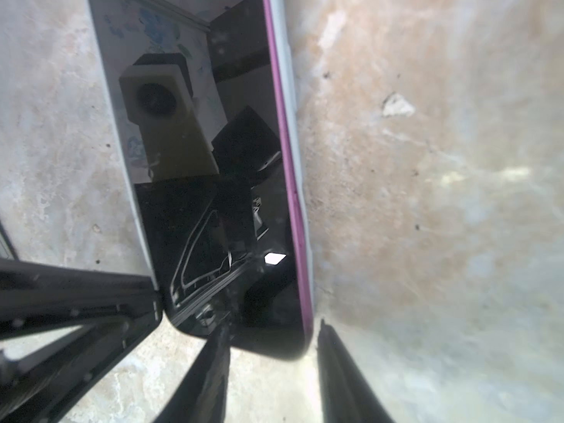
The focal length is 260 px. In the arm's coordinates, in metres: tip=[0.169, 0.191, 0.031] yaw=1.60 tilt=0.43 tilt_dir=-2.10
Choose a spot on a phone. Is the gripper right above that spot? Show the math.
Phone: at (250, 285)
Where the gripper would land: (286, 306)
Offset right in the image ~ -0.014 m
Offset up in the image ~ 0.009 m
Image right, in the arm's axes = (cos(yaw), sin(yaw)) = (cos(1.60), sin(1.60)) = (-0.029, 1.000)
Image up, in the arm's axes = (-sin(yaw), cos(yaw)) = (-1.000, -0.029)
Move = offset right * image right + offset up * image up = -0.014 * (-0.029, 1.000) + 0.009 * (-1.000, -0.029) = (-0.009, -0.014) m
Target = tip + move = (0.169, 0.191) + (-0.009, -0.014) = (0.160, 0.177) m
Distance to move = sqrt((-0.009)**2 + (-0.014)**2) = 0.017 m
Lined up (within 0.02 m)? 0.017 < 0.02, so yes
